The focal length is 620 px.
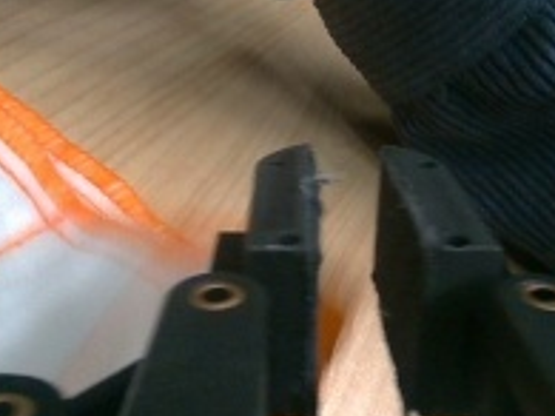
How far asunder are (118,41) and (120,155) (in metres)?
0.05

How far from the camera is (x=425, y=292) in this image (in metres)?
0.08

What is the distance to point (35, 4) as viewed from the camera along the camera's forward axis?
0.21 m

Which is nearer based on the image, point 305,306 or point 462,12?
point 305,306

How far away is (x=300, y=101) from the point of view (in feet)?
0.79

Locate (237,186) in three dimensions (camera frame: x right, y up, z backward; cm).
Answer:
(-1.3, 0.7, -20.4)

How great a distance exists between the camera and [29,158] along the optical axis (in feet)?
0.57

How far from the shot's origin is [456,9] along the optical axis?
0.17 m

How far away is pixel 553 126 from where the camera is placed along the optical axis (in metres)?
0.19

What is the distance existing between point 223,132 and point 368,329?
82 mm

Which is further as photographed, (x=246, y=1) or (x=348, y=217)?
(x=246, y=1)

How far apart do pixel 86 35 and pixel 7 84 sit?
3.7cm

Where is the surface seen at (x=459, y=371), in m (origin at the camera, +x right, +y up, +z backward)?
(0.023, -0.021, -0.080)

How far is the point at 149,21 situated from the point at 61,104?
0.06 metres

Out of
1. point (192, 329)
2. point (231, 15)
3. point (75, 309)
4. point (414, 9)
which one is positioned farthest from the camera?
point (231, 15)

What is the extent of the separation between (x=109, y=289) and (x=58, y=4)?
0.367ft

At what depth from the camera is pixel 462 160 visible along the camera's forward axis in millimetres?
208

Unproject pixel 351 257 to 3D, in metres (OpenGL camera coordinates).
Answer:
(0.025, -0.016, -0.208)

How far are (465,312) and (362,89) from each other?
0.648 ft

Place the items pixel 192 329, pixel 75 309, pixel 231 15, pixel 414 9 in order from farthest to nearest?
pixel 231 15, pixel 414 9, pixel 75 309, pixel 192 329

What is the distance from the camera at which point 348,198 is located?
222mm

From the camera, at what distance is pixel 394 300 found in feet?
0.30
